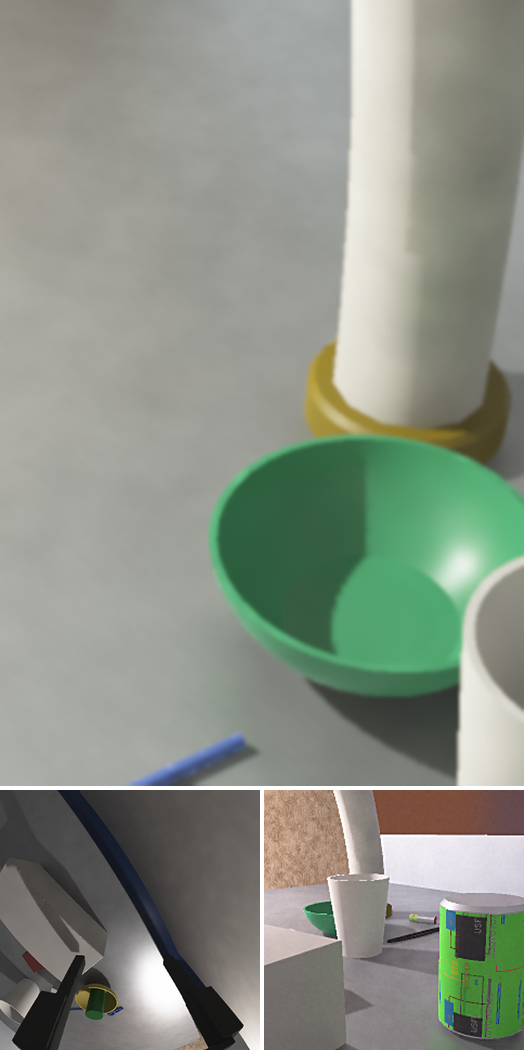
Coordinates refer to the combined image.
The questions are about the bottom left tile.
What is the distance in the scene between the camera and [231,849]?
14.4 cm

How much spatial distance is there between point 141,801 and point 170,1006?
558mm

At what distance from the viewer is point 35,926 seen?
0.461ft

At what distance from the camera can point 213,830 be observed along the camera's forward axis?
0.151m

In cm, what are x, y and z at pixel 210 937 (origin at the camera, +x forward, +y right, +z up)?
(38.4, 26.2, -5.5)

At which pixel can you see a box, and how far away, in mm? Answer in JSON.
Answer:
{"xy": [45, 918], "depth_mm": 140}

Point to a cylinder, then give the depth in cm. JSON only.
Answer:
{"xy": [95, 1004], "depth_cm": 21.7}

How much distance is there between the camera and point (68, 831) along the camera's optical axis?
7.40 inches

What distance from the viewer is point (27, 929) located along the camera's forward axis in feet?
0.460

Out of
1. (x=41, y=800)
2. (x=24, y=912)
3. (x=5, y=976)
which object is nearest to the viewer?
(x=24, y=912)

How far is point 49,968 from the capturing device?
15.7 centimetres

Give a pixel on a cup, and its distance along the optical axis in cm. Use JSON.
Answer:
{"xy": [19, 1000], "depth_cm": 18.0}

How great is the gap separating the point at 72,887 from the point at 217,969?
21.56 inches

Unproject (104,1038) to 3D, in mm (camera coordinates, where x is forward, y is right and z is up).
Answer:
(337, -77, -412)

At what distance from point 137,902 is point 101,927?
32.23 inches

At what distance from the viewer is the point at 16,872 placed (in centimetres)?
12.1

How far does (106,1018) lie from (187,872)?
1.489 ft

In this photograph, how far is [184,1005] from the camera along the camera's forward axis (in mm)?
317

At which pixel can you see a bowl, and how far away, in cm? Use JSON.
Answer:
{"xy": [85, 993], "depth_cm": 26.6}

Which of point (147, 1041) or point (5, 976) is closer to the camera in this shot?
point (5, 976)

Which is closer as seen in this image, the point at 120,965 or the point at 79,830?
the point at 79,830
